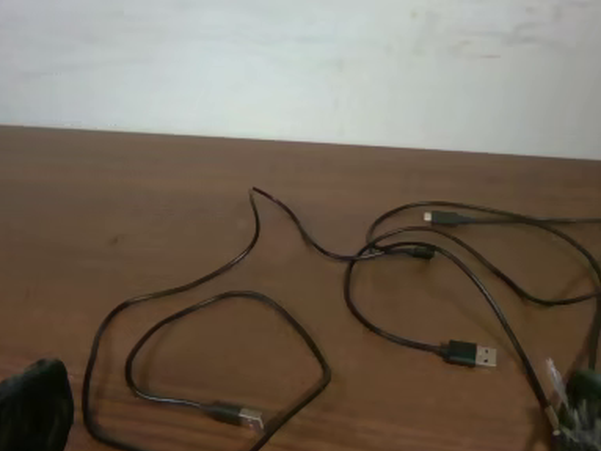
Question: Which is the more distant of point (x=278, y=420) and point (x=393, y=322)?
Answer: Point (x=393, y=322), I'd say.

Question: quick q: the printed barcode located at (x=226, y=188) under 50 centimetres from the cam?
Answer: I can't tell, because I don't see any printed barcode.

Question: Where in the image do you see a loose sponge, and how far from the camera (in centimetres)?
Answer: I can't spot any loose sponge.

